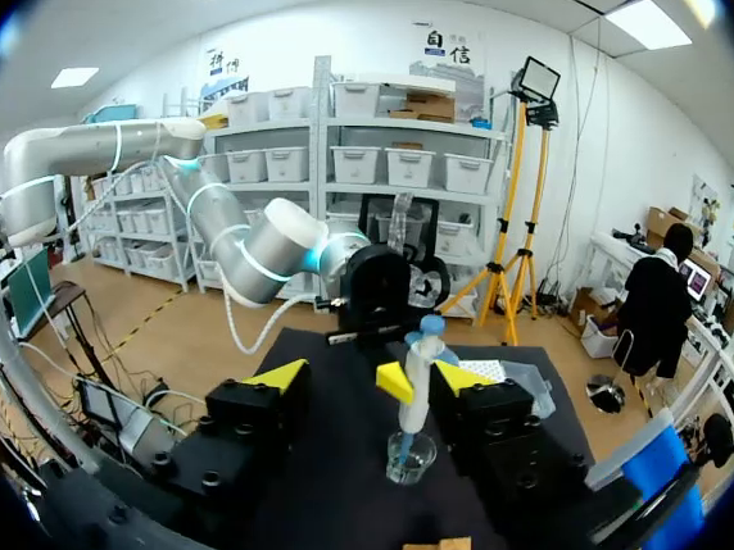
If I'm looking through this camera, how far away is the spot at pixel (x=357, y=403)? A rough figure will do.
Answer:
About 47 cm.
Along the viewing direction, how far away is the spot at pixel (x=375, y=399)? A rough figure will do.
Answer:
About 48 cm.
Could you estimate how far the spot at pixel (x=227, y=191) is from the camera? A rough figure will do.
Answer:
About 46 cm.
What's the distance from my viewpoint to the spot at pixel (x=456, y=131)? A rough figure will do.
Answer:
About 134 cm.
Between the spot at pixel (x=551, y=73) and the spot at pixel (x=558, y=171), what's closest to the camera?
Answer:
The spot at pixel (x=551, y=73).
